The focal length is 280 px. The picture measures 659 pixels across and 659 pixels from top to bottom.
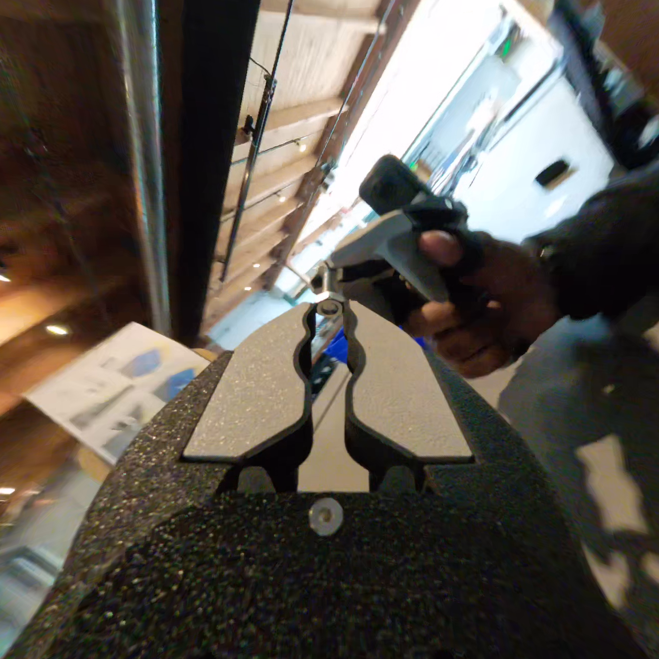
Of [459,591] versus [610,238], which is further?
[610,238]

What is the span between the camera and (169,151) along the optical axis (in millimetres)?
2543

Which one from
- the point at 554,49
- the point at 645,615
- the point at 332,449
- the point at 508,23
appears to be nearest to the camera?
the point at 645,615

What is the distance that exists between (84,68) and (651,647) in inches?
134.23

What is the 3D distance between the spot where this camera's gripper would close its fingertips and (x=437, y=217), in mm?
93

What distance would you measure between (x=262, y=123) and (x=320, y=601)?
4.329 meters

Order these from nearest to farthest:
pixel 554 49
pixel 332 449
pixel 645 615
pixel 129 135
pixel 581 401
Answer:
pixel 645 615 → pixel 581 401 → pixel 332 449 → pixel 129 135 → pixel 554 49

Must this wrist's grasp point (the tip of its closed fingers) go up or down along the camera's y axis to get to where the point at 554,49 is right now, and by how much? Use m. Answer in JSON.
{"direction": "up", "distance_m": 3.868}

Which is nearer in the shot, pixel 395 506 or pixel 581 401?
pixel 395 506

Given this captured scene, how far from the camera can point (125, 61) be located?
1557mm

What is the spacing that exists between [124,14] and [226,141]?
2.926 feet

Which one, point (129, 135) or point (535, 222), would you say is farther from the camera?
point (129, 135)

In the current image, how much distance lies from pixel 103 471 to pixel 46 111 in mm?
2908

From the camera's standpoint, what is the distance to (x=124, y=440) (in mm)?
581

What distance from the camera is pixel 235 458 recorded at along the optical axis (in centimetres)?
6.3

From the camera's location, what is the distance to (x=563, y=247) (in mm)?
196

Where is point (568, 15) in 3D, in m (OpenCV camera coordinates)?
(0.481, -0.633, 0.558)

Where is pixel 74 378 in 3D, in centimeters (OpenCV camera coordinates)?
(-61.6, 11.8, 66.9)

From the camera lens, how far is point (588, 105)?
68.1 centimetres

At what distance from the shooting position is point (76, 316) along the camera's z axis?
3757mm

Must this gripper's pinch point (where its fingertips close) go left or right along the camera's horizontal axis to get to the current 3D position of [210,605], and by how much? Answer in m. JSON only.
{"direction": "left", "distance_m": 0.017}

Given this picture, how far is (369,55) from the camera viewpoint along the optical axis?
4864 mm

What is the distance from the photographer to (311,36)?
12.181 feet

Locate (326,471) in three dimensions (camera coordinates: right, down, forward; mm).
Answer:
(-4, 223, 434)

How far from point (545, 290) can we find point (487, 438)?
0.178m

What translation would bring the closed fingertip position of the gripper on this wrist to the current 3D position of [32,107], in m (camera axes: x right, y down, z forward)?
(-2.103, -1.563, 1.816)
